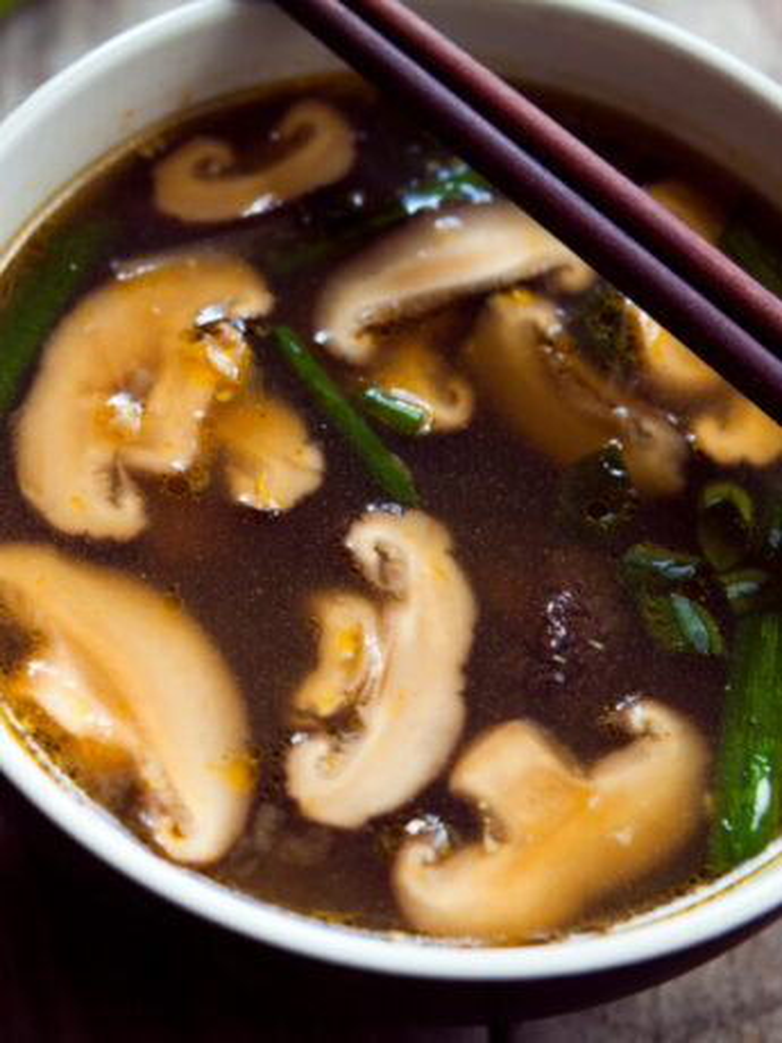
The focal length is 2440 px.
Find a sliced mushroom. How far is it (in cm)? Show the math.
Position in the image: (384, 674)
Endpoints: (343, 826), (427, 515)
Span in pixels = sqrt((427 - 343)^2 + (826 - 515)^2) = 322 px
Actual span ≈ 4.5 cm
Distance = focal length * actual span / span in pixels = 2440 * 4.5 / 322 = 34.1 cm
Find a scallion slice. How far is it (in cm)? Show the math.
Position in the image: (345, 418)
Endpoints: (275, 327), (411, 502)
Span in pixels = sqrt((411 - 275)^2 + (502 - 327)^2) = 222 px
Actual span ≈ 3.2 cm
Distance = focal length * actual span / span in pixels = 2440 * 3.2 / 222 = 35.2 cm
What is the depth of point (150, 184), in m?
0.38
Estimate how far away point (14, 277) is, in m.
0.37
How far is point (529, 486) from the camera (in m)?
0.35
